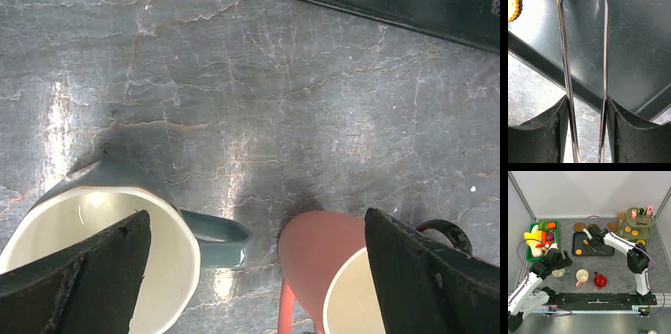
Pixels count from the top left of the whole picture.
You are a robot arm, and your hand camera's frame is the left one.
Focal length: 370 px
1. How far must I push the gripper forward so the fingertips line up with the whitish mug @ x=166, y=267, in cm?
0.8 cm.
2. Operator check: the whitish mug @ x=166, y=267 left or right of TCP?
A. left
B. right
A
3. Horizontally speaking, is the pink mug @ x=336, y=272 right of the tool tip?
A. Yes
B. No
A
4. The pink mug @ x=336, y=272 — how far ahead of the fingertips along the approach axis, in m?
0.016 m.
